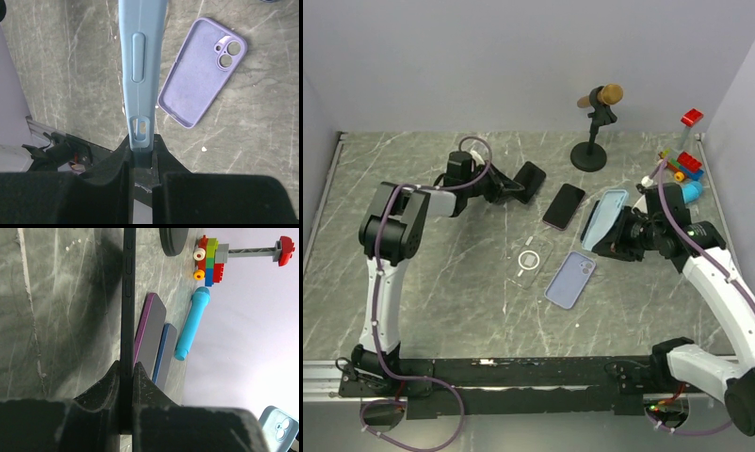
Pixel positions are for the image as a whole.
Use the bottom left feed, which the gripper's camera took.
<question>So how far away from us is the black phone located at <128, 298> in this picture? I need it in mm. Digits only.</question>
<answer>123</answer>
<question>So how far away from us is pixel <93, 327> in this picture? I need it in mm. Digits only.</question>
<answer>160</answer>
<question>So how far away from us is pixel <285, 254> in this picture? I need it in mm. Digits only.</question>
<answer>438</answer>
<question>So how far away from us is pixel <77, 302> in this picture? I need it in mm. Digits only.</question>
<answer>138</answer>
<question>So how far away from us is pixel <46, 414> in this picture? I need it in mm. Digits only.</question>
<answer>32</answer>
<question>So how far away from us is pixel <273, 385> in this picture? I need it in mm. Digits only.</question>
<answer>679</answer>
